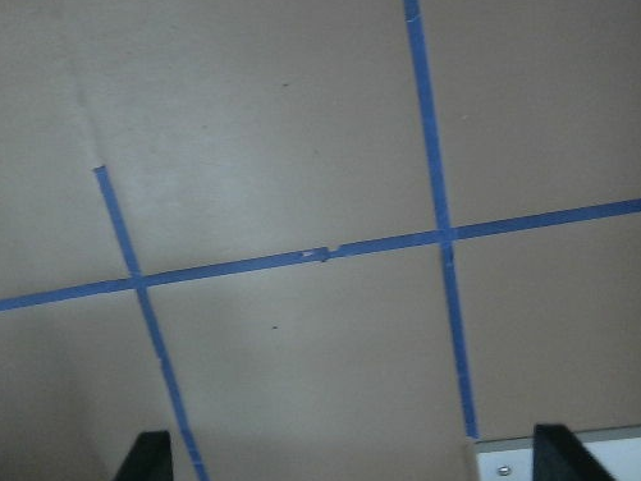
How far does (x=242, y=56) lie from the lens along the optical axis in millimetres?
411

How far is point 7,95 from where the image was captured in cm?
43.4

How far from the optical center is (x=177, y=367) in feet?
1.67

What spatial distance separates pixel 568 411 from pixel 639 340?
0.08 meters

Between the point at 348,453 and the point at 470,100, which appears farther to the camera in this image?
the point at 348,453

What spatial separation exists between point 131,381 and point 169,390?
0.114 feet

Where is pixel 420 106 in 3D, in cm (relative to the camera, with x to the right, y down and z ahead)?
(6.9, -9.3, 41.5)

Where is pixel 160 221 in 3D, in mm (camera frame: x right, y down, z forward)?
(-125, -15, 462)

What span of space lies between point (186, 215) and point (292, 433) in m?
0.22

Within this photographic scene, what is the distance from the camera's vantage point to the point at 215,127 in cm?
43.1

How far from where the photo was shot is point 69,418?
54.0 centimetres

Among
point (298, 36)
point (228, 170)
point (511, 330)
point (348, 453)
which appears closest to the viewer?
point (298, 36)

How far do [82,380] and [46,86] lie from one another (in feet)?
0.84

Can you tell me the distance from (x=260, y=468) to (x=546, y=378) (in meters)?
0.26

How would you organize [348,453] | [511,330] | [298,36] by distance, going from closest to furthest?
[298,36] < [511,330] < [348,453]

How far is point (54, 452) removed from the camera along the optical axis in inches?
21.91

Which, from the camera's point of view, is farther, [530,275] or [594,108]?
[530,275]

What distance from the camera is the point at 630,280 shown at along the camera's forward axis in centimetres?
45.0

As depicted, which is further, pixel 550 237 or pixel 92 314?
pixel 92 314

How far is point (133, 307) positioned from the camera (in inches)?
19.37

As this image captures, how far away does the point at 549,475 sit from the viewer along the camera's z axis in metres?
0.14

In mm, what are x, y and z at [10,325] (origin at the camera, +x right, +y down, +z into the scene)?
(-267, 74, 508)

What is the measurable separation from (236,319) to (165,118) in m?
0.17
